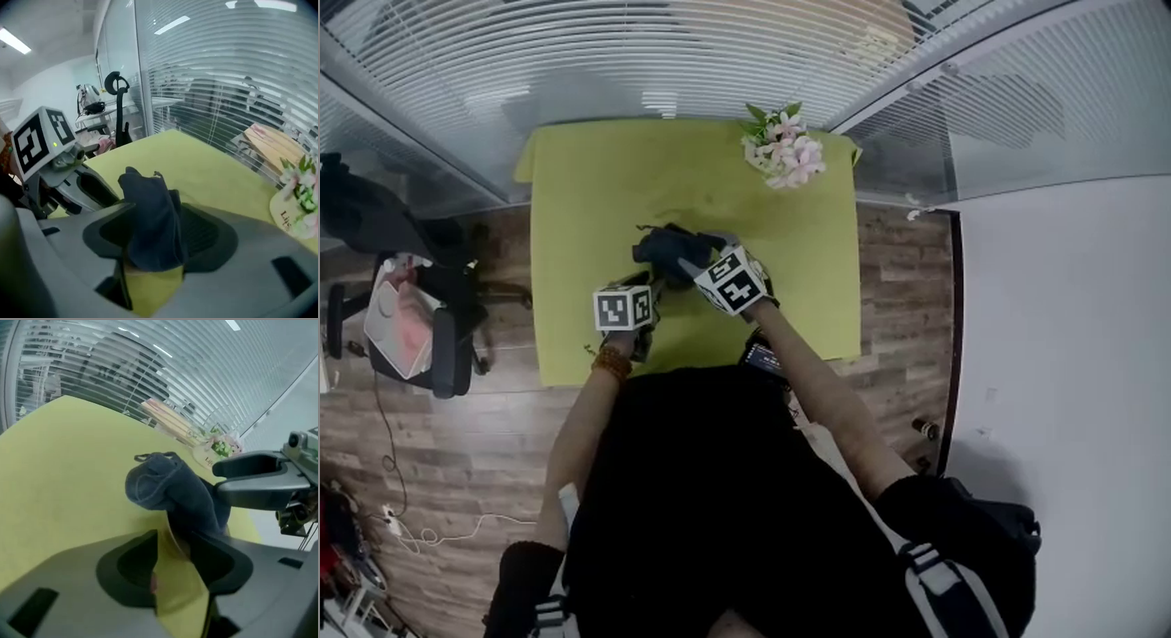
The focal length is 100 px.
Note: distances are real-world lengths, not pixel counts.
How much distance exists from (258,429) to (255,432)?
0.075 feet

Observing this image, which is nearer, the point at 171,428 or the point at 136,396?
the point at 136,396

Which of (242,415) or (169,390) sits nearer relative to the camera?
(169,390)

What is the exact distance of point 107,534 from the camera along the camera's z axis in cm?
10.5

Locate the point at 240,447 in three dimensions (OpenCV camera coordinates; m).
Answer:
(0.276, -0.110, 0.289)

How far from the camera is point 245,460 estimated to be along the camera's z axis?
0.12 m

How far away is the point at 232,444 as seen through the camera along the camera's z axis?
29.3 cm

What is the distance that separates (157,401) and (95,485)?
0.35m

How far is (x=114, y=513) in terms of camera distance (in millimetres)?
125

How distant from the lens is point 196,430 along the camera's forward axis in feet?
1.33

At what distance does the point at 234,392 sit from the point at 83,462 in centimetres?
54.4

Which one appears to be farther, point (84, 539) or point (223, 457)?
point (223, 457)

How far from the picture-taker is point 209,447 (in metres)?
0.34

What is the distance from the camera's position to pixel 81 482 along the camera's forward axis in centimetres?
12.5

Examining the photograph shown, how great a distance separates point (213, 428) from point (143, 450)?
285 millimetres

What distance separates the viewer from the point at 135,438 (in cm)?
26.3

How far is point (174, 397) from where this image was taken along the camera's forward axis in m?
0.32

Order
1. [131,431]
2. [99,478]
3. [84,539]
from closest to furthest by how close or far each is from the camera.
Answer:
1. [84,539]
2. [99,478]
3. [131,431]

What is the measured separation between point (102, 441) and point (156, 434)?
0.678ft

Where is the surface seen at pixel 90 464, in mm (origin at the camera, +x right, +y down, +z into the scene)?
(-105, -22, 148)

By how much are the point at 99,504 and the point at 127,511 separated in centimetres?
3.6

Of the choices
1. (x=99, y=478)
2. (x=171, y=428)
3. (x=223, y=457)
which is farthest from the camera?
(x=171, y=428)

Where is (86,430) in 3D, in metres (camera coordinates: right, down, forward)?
(-0.149, -0.098, 0.186)
